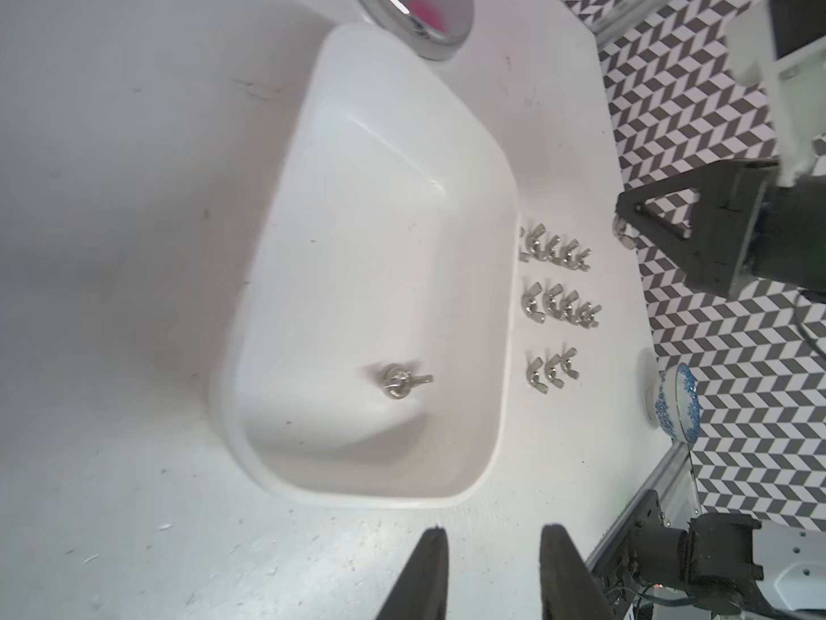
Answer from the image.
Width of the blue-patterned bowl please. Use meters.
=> 0.079 metres
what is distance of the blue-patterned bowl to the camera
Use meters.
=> 0.537 metres
